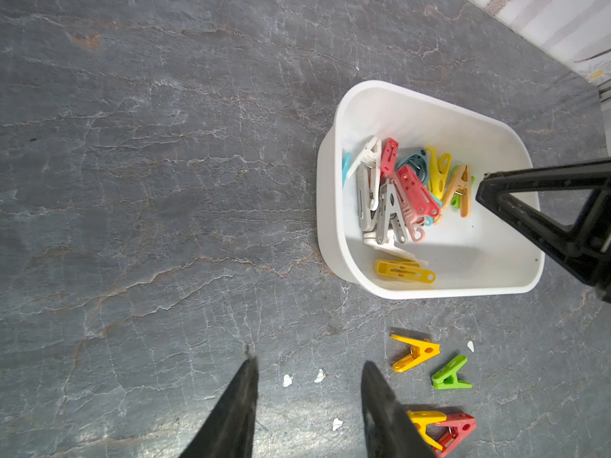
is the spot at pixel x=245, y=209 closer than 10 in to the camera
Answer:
Yes
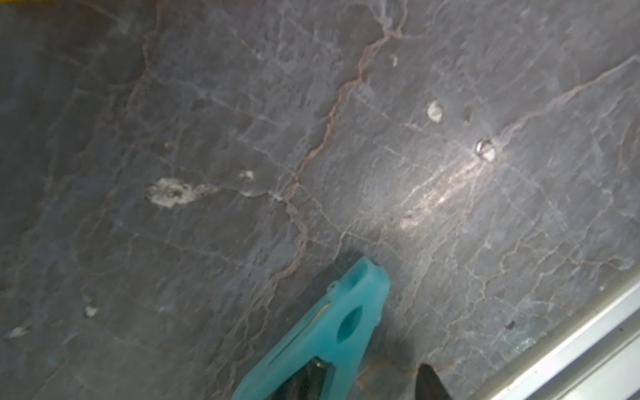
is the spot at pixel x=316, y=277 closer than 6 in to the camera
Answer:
Yes
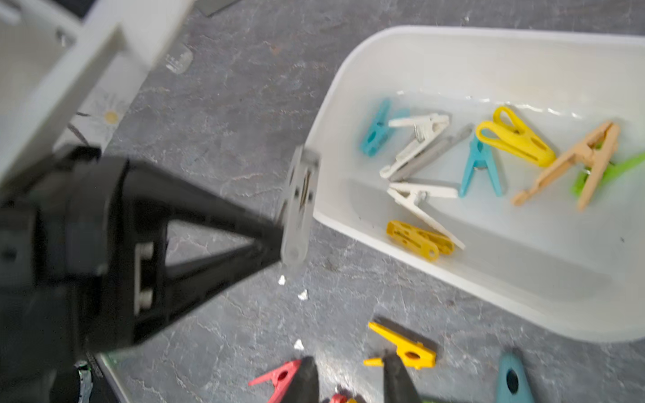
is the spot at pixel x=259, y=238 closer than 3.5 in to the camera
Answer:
No
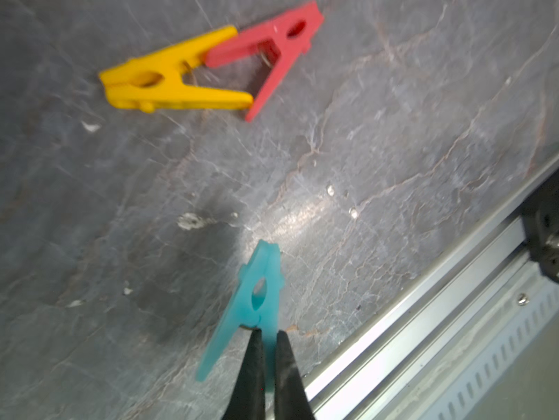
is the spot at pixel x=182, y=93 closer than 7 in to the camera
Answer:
Yes
